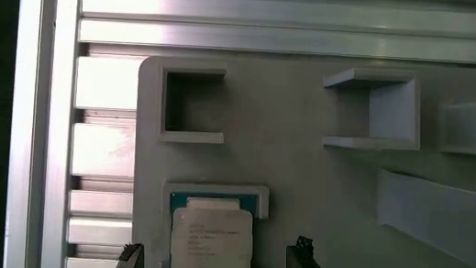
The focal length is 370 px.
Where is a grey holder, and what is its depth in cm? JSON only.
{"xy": [379, 111], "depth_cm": 19.9}
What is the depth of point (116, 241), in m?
0.21
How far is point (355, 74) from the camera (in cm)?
17.3
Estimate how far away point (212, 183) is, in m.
0.21
